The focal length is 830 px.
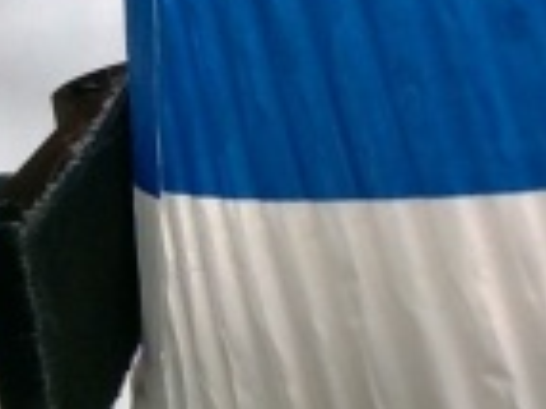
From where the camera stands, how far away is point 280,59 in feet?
0.242

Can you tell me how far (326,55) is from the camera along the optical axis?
7.2cm

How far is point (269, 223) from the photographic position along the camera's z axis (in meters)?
0.077

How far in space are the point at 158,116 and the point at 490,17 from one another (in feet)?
0.108

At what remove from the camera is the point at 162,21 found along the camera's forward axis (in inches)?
3.08

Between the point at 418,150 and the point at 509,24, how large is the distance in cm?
1.3

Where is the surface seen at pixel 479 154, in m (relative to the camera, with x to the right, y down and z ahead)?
(0.018, -0.004, 0.071)

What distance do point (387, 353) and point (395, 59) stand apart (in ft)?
0.085

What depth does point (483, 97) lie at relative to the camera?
0.070m

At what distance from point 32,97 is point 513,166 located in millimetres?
273

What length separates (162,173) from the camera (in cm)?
8.3

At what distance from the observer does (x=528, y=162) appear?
2.78 inches

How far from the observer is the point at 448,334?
0.073 m

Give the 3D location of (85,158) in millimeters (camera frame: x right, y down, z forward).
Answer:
(-19, -5, 88)

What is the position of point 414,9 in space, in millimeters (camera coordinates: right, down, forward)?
(12, -17, 70)

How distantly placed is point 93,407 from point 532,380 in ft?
0.149

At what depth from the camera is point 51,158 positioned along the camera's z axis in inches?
3.48

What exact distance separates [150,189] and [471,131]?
0.108 feet
